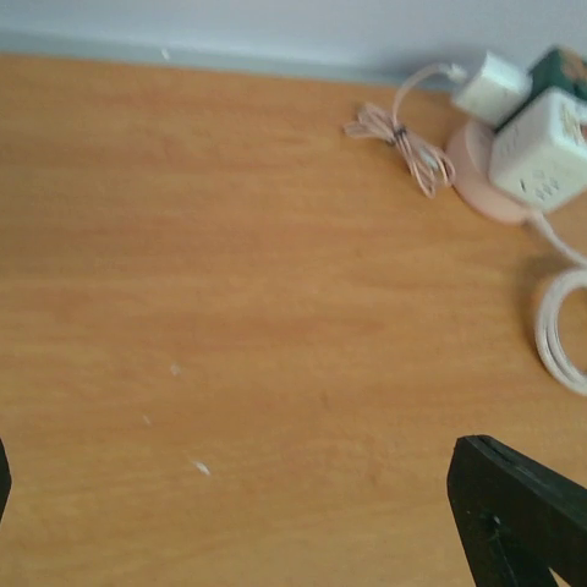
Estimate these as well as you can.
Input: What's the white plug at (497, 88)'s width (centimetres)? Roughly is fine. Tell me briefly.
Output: The white plug at (497, 88) has a width of 5 cm.
